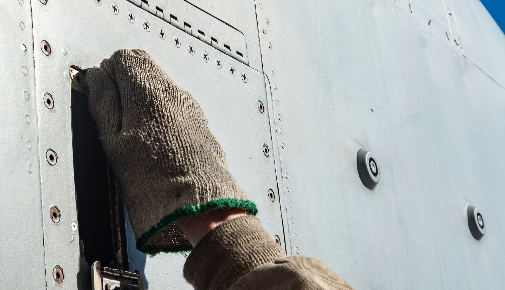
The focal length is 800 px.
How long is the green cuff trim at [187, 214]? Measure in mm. 100 mm
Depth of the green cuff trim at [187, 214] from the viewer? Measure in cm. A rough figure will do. 66 cm
